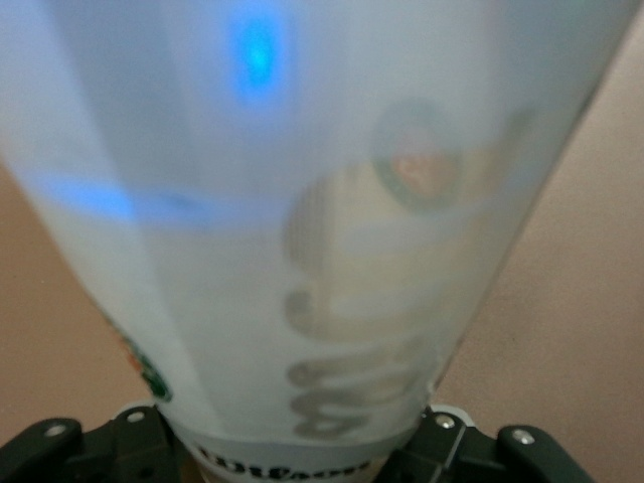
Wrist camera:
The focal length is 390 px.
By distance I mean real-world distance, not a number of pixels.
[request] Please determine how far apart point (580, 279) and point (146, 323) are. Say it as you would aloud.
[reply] Twenty-five centimetres
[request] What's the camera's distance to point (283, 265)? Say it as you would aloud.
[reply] Five centimetres
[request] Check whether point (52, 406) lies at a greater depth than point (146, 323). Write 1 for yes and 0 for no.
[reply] 1
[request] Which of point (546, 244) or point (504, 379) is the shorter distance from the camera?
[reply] Point (504, 379)
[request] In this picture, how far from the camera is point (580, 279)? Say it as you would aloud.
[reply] Twenty-three centimetres
